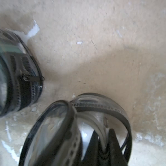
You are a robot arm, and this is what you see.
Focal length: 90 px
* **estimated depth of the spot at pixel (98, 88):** 4 inches
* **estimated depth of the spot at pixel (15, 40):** 5 inches
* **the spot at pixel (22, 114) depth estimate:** 6 inches
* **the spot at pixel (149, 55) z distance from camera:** 3 inches
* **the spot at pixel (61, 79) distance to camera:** 5 inches
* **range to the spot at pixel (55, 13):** 5 inches
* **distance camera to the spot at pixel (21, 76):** 4 inches
